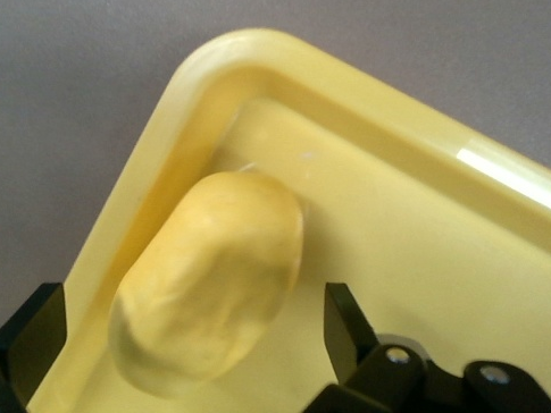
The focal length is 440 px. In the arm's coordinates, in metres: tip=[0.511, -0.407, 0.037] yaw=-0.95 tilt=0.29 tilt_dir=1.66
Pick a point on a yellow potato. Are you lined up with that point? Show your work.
Yellow potato: at (214, 277)
Going straight down, the gripper lands at: (196, 311)
Offset right in the picture ≈ 0.008 m
Offset up in the picture ≈ 0.014 m
Picture right, in the arm's axes = (cos(yaw), sin(yaw)) = (cos(-0.95), sin(-0.95)) = (0.582, -0.813)
Picture up, in the arm's axes = (-sin(yaw), cos(yaw)) = (0.813, 0.582)
Move = offset right · picture right + offset up · picture up = 0.008 · (0.582, -0.813) + 0.014 · (0.813, 0.582) = (0.016, 0.002) m
Target = tip + move = (0.511, -0.407) + (0.016, 0.002) = (0.527, -0.405) m
Distance to move = √(0.016² + 0.002²) = 0.016 m
Lined up (within 0.02 m)? 0.016 < 0.02, so yes
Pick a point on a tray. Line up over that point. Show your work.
Tray: at (453, 237)
Going straight down, the gripper lands at: (196, 311)
Offset right in the picture ≈ 0.098 m
Offset up in the picture ≈ 0.023 m
Picture right, in the arm's axes = (cos(yaw), sin(yaw)) = (cos(-0.95), sin(-0.95)) = (0.582, -0.813)
Picture up, in the arm's axes = (-sin(yaw), cos(yaw)) = (0.813, 0.582)
Move = offset right · picture right + offset up · picture up = 0.098 · (0.582, -0.813) + 0.023 · (0.813, 0.582) = (0.076, -0.066) m
Target = tip + move = (0.511, -0.407) + (0.076, -0.066) = (0.587, -0.473) m
Distance to move = √(0.076² + (-0.066)²) = 0.101 m
Already lined up (within 0.02 m)? 0.101 ≥ 0.02, so no
